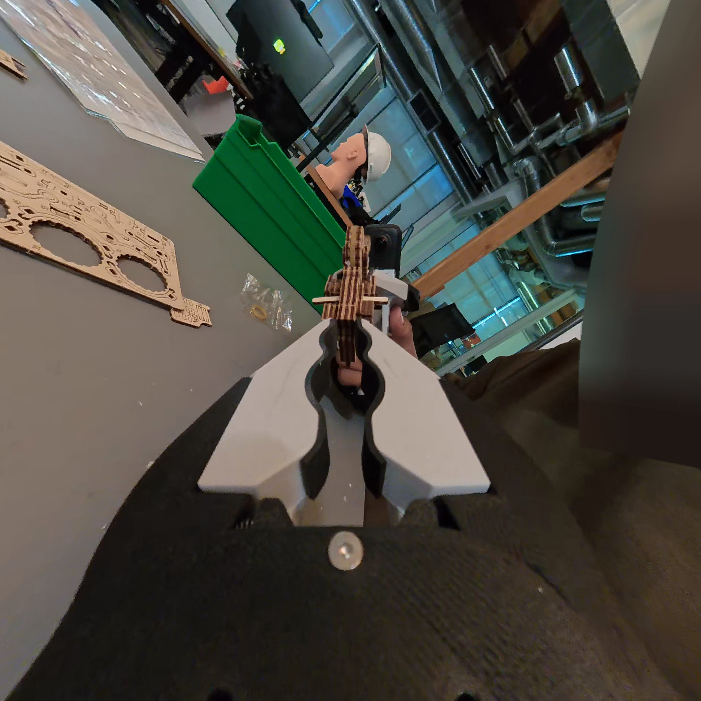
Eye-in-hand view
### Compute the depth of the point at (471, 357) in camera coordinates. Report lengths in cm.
393.3 centimetres.

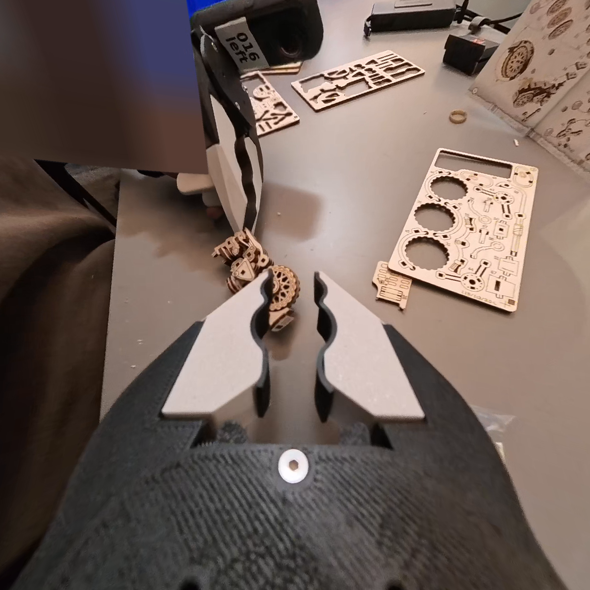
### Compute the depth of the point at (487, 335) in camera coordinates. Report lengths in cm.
17.0 centimetres.

